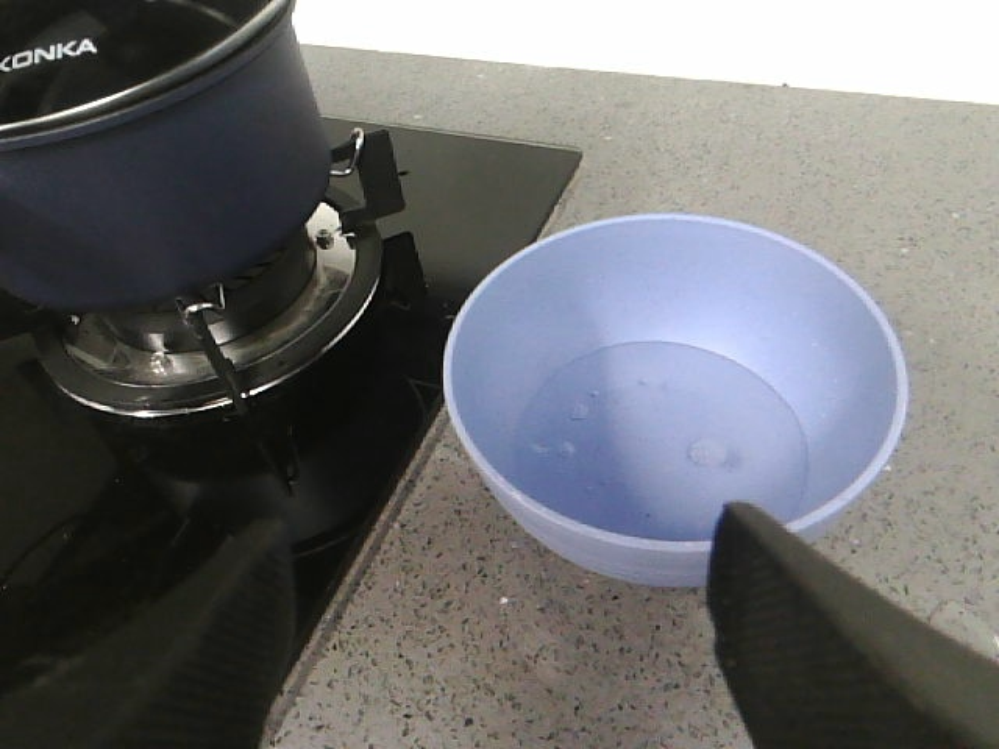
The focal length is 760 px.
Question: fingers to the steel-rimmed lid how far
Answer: Approximately 24.4 centimetres.

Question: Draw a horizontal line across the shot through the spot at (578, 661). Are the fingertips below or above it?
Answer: The fingertips appear above the spot at (578, 661) in the shot.

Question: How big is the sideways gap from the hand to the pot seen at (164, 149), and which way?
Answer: Something like 11.6 centimetres to the left.

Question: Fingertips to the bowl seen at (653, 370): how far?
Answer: Around 21.9 centimetres, I'd say.

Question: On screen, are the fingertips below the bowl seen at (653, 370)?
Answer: Yes.

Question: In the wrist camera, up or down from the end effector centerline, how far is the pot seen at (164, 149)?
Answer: I'd say 4.5 centimetres up.

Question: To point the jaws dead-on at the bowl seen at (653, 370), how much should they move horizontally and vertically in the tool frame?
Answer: It's 6.5 centimetres to the right and 4.8 centimetres down.

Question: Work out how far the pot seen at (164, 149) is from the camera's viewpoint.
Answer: Approximately 26.7 centimetres.

